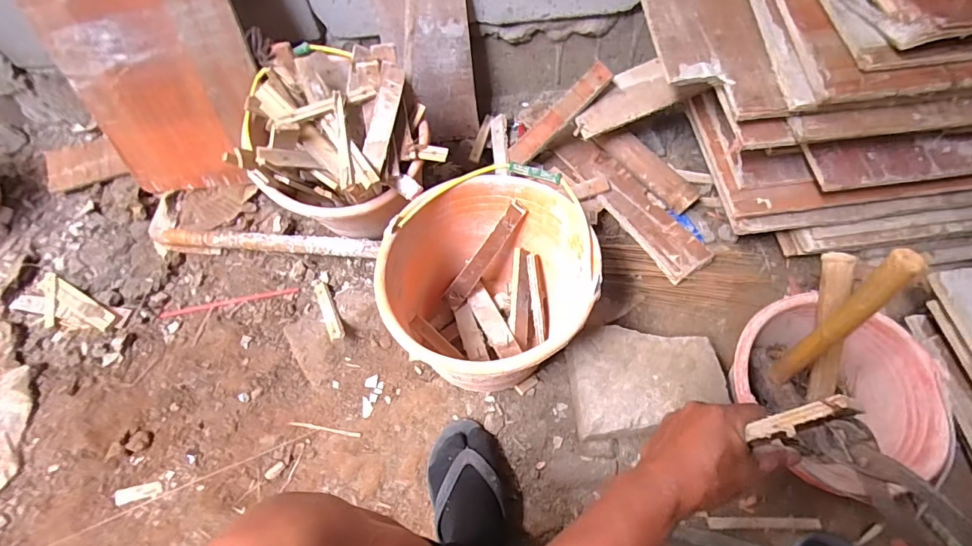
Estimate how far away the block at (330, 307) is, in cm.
79.5
